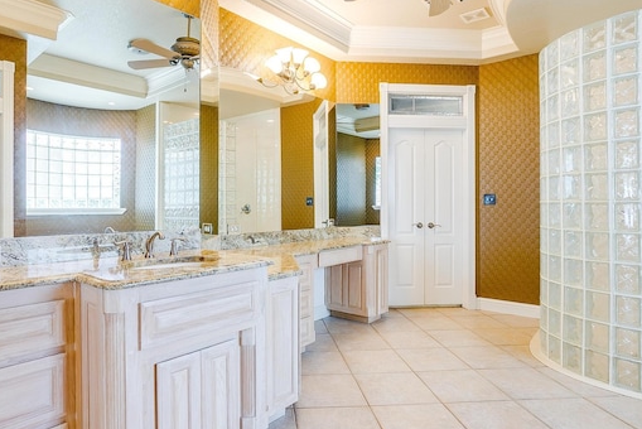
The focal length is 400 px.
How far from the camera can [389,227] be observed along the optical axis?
179 inches

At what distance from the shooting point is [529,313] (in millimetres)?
4352

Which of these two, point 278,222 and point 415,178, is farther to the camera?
point 415,178

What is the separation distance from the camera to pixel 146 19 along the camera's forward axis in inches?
86.1

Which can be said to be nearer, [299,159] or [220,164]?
[220,164]

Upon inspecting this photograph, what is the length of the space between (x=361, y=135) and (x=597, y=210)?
2.32 m

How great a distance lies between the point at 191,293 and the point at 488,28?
159 inches

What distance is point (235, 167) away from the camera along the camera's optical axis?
10.3 ft

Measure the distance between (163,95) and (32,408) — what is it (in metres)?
1.72

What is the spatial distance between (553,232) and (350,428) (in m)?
2.03

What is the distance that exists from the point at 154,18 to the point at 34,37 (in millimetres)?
658

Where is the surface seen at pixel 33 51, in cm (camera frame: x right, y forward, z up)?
(-137, 178, 78)

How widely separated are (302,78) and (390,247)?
2.08m

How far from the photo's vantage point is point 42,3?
1.78 metres

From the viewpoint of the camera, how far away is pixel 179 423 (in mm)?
1575

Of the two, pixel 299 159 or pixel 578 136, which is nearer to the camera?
pixel 578 136

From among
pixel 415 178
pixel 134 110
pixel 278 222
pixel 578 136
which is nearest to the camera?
pixel 134 110

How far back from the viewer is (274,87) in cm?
349

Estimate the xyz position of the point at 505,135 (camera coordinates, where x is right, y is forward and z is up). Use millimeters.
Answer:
(1962, 4443, 852)

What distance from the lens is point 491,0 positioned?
346 centimetres

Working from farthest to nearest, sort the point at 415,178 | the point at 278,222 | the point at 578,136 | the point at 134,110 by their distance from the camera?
the point at 415,178 → the point at 278,222 → the point at 578,136 → the point at 134,110

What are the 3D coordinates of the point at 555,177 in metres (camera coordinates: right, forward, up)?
(1.67, 3.01, 0.27)

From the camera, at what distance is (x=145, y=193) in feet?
7.41
